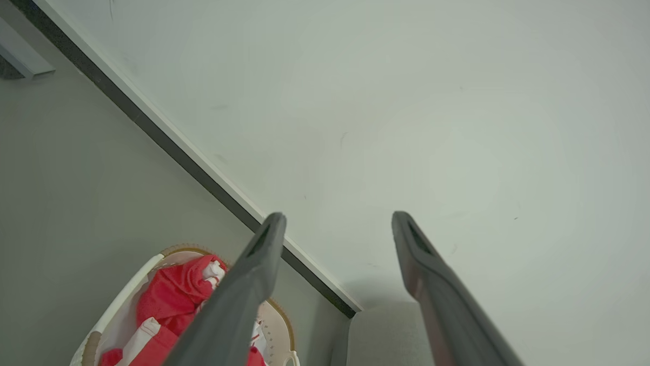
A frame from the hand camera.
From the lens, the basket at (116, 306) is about 28.4 cm away.
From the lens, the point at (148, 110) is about 60.1 cm away.
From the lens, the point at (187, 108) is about 59.9 cm away.
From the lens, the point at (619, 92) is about 45.9 cm away.
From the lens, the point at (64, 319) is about 36.0 cm away.
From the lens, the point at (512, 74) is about 47.8 cm away.
